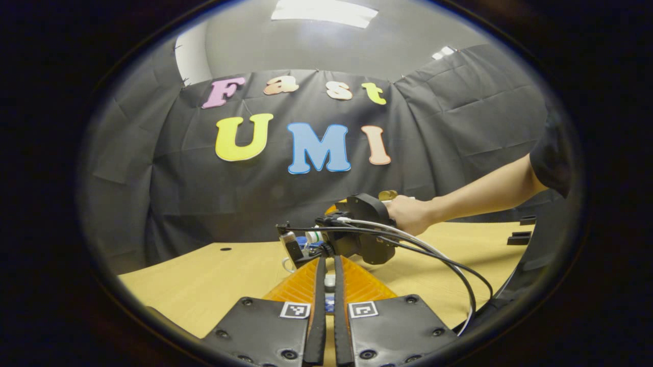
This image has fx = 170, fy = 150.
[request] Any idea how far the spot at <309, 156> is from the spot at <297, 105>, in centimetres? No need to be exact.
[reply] approximately 43 centimetres
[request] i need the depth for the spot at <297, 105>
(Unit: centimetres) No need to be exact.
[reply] approximately 93 centimetres
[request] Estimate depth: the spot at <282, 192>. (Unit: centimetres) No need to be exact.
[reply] approximately 85 centimetres
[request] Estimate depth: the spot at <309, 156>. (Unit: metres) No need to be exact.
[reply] approximately 0.90 metres
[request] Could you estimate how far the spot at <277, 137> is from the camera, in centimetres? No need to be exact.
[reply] approximately 87 centimetres
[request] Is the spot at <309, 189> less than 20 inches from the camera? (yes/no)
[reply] no
